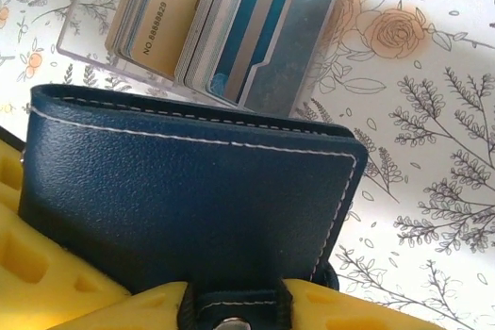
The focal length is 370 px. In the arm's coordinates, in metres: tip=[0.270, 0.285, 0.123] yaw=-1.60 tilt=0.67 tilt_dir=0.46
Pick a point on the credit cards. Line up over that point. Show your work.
Credit cards: at (162, 7)
Spot straight below the gripper: (235, 297)
Error right in the image ≈ -0.048 m
Error up in the image ≈ 0.114 m
Image right, in the arm's axes = (cos(yaw), sin(yaw)) = (cos(-1.60), sin(-1.60)) = (-0.029, -1.000)
Image up, in the arm's axes = (-sin(yaw), cos(yaw)) = (1.000, -0.029)
Move = error right × image right + error up × image up = -0.048 × (-0.029, -1.000) + 0.114 × (1.000, -0.029) = (0.115, 0.045) m
Goal = tip + move = (0.270, 0.285) + (0.115, 0.045) = (0.385, 0.330) m
Length of the move = √(0.115² + 0.045²) = 0.123 m
Lined up to begin with (within 0.02 m)? 0.123 ≥ 0.02, so no
